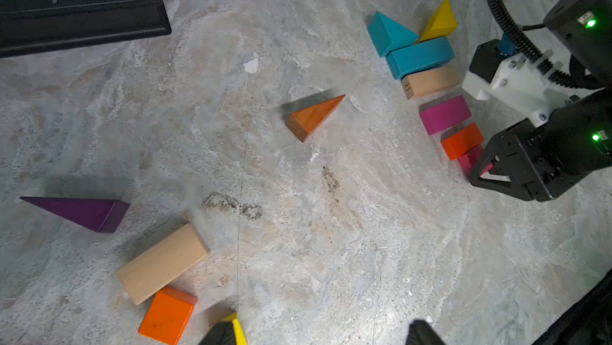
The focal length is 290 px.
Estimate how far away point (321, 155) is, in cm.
30.4
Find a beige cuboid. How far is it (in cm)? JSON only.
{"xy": [431, 81], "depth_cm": 34.8}
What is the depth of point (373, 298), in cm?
28.8
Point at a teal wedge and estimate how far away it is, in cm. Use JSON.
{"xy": [389, 33], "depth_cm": 32.9}
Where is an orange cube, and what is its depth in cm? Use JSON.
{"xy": [168, 315], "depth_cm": 21.4}
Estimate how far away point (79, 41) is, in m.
0.26
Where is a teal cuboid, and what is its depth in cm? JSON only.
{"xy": [420, 58], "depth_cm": 34.7}
